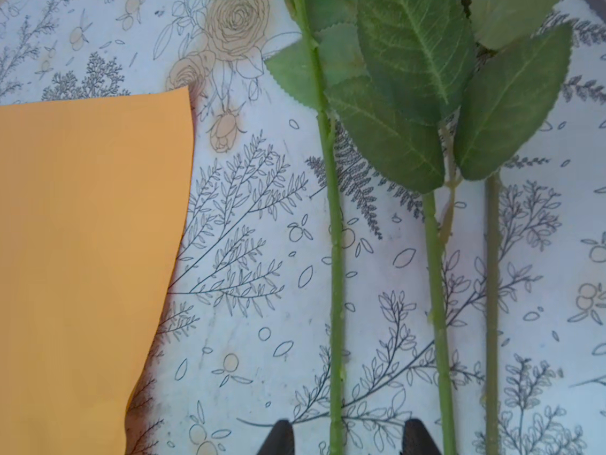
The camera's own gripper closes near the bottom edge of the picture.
left or right from the gripper to the paper at (13, 214): left
the paper at (13, 214) depth value: 23.1 cm
